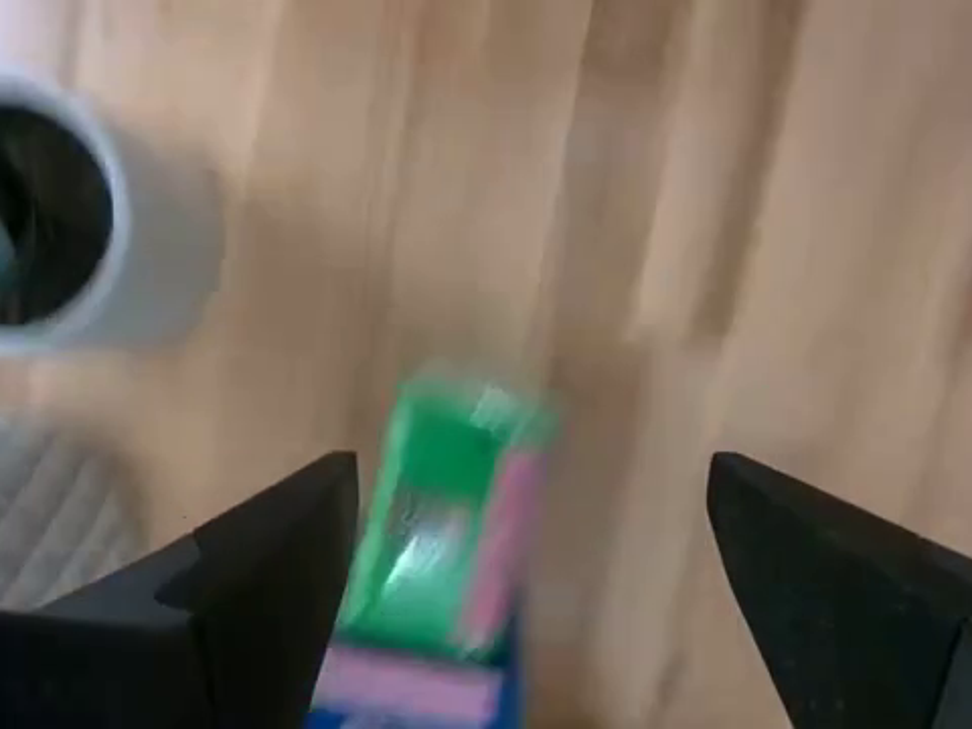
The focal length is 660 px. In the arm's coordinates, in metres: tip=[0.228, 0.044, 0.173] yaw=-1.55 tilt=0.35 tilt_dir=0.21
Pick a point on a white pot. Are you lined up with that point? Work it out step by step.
White pot: pixel (53, 213)
Where the gripper would land: (539, 438)
Gap right in the picture ≈ -0.167 m
Gap up in the picture ≈ 0.074 m
Picture right, in the arm's axes = (cos(yaw), sin(yaw)) = (cos(-1.55), sin(-1.55)) = (0.021, -1.000)
Picture up, in the arm's axes = (-sin(yaw), cos(yaw)) = (1.000, 0.021)
Move = gap right * picture right + gap up * picture up = -0.167 * (0.021, -1.000) + 0.074 * (1.000, 0.021) = (0.070, 0.169) m
New position = tip + move = (0.228, 0.044) + (0.070, 0.169) = (0.298, 0.213) m
Distance to move = sqrt(0.070^2 + 0.169^2) = 0.183 m
Lined up (within 0.02 m)? 0.183 >= 0.02, so no
